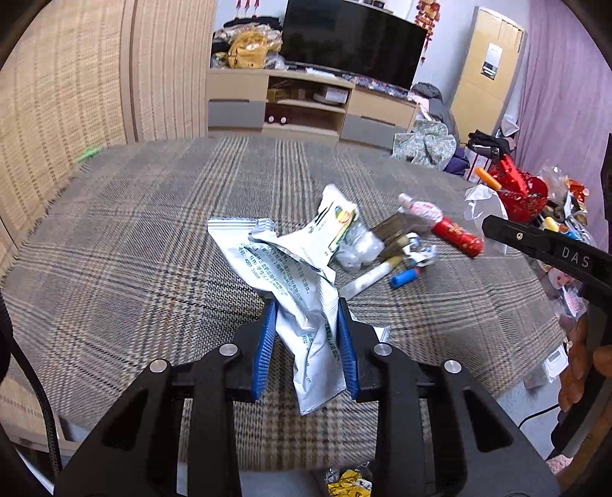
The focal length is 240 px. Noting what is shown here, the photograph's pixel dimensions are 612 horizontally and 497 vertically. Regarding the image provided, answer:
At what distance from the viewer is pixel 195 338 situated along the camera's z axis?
0.576ft

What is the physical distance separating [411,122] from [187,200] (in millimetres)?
1605

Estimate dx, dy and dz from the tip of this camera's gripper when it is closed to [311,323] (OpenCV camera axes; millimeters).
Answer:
(3, 4, -16)

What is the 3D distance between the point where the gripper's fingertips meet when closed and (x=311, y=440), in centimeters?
11.2

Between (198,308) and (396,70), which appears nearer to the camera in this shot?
(198,308)

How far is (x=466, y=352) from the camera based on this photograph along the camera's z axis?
20.1 cm

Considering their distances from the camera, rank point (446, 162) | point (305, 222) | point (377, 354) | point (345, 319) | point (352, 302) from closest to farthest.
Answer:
point (377, 354) < point (345, 319) < point (352, 302) < point (305, 222) < point (446, 162)

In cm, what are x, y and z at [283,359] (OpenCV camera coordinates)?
(-1.9, 9.3, 17.9)

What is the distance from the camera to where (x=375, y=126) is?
4.543ft

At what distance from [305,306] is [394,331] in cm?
14.1

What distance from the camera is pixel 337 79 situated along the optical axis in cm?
120.3

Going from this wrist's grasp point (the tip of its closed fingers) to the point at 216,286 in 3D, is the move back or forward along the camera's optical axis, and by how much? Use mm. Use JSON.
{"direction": "forward", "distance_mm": 85}

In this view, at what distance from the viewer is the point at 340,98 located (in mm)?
1280

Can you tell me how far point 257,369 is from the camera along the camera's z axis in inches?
2.79

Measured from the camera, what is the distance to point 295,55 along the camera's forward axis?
1.271 meters

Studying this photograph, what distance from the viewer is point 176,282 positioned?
0.682 feet

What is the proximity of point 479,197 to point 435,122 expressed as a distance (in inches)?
67.82

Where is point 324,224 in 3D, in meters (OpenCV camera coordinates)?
(0.019, -0.023, 0.247)

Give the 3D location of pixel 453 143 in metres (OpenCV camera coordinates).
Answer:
(1.028, -0.725, 1.302)

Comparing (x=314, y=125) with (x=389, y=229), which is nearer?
(x=389, y=229)

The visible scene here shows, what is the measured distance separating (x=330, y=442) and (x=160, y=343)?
162mm

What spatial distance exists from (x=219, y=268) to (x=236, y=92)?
1.377 meters

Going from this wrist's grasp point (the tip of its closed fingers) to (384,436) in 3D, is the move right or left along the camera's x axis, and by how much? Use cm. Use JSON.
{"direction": "right", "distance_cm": 2.0}

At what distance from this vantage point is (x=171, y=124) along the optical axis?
25.77 inches

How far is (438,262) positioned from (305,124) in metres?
1.466

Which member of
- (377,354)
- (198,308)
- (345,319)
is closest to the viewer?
(377,354)
